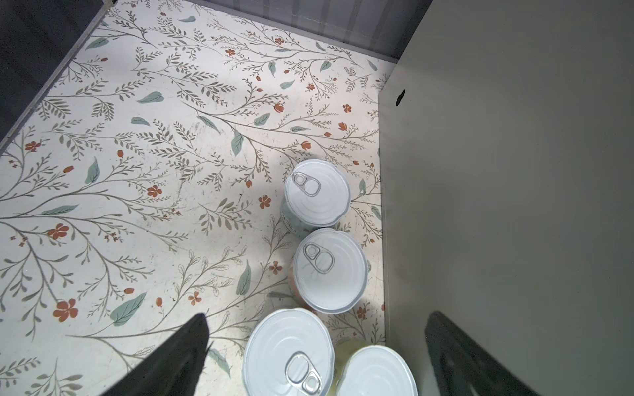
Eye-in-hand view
Seen from the wrist camera, the can near (318, 195) is offset from the fingertips by 4 mm right.
Along where the gripper points, the separation between its tips and the can near (318, 195) is 157 mm.
